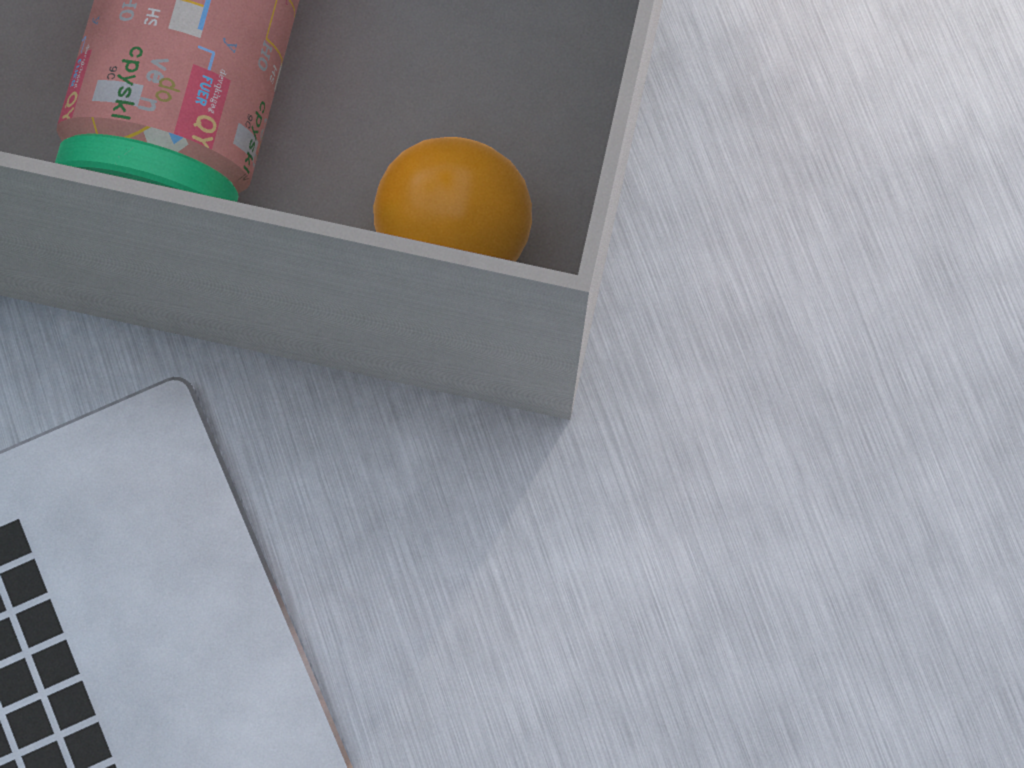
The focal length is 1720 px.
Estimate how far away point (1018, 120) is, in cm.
79.6
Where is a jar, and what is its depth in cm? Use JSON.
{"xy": [175, 91], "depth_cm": 71.0}
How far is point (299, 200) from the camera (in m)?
0.787
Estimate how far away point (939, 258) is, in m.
0.782
